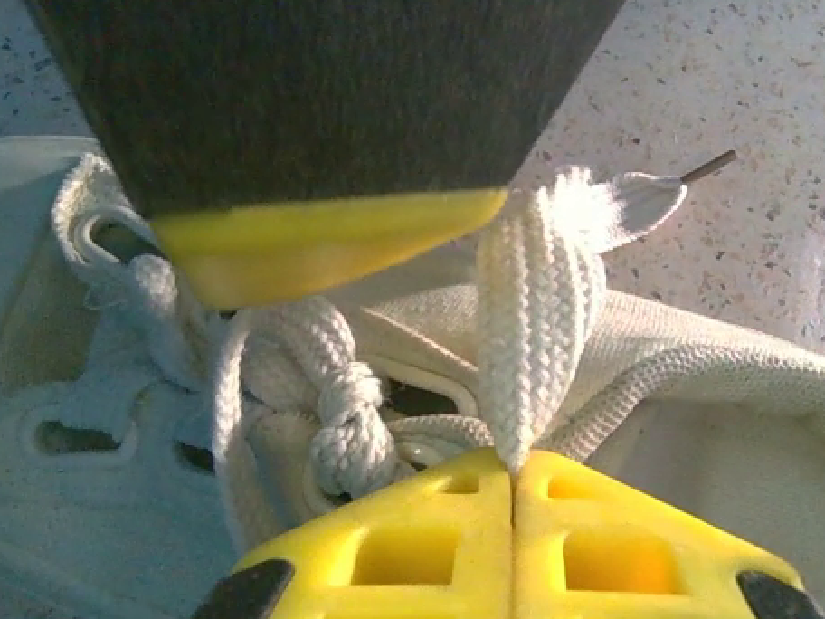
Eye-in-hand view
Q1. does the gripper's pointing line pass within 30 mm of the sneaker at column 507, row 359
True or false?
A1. true

